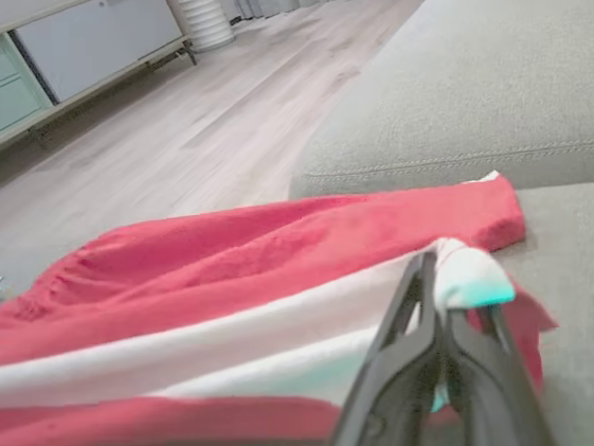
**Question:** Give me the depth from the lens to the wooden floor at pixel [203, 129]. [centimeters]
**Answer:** 208.3 cm

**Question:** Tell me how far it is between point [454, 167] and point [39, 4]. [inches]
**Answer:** 113.1 in

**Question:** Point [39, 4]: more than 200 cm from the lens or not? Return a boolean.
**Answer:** true

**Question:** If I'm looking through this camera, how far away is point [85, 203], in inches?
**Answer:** 72.1 in

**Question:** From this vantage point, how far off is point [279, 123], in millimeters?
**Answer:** 1864 mm

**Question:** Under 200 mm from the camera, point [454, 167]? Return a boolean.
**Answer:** false

